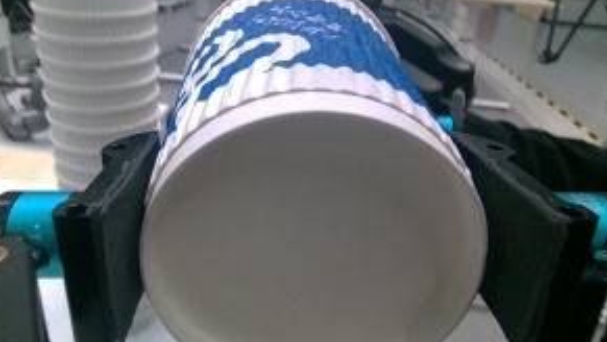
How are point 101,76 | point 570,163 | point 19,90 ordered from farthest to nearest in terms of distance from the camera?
point 19,90 > point 570,163 > point 101,76

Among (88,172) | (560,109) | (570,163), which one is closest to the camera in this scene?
(88,172)

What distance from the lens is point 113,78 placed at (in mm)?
278

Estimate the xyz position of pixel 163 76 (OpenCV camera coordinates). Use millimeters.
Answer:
(-880, -595, 2757)

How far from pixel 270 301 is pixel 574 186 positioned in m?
0.390

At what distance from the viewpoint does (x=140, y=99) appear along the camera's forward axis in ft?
0.975

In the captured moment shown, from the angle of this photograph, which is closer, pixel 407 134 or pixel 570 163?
pixel 407 134

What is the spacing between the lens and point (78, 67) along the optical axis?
0.268 meters

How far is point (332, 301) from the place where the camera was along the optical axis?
9.1 cm

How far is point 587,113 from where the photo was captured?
113.90 inches

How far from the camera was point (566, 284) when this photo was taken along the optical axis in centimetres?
7.9

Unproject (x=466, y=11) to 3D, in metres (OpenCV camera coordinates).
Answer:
(0.997, -0.990, 2.871)

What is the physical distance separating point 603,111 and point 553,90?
37.6 cm

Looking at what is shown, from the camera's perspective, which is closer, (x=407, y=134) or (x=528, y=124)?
(x=407, y=134)

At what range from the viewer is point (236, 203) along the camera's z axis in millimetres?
79

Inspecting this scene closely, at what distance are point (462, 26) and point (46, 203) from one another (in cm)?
308.3

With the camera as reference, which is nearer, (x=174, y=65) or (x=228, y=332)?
(x=228, y=332)

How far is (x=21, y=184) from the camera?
1.812 ft

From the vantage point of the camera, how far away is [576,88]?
330.5 centimetres

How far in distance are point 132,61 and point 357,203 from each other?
0.245 metres

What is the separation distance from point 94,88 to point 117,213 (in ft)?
0.759

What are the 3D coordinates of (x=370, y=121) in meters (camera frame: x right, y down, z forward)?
(0.010, -0.008, 0.073)

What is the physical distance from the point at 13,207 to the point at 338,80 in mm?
62
